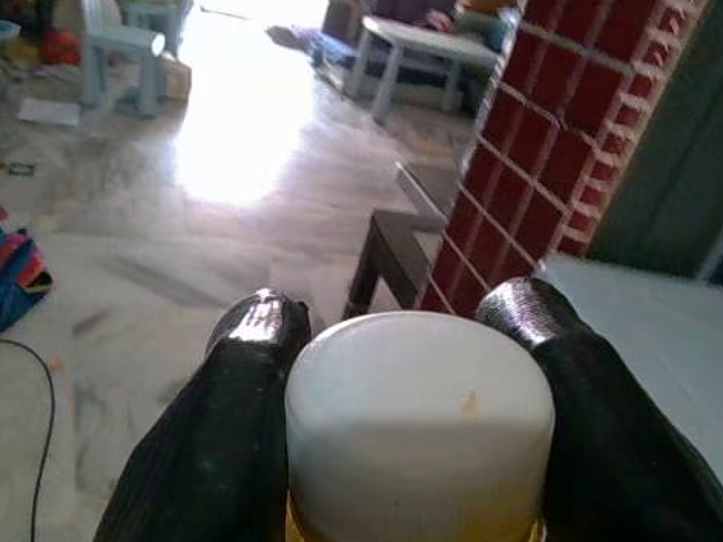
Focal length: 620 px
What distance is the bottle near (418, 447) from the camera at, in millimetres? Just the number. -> 59
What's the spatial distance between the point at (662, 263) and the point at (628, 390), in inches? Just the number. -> 17.1
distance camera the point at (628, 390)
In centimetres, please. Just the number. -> 6.5
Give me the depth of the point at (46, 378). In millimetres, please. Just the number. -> 1082
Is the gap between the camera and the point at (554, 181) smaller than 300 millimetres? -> nope
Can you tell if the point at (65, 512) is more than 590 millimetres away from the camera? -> yep
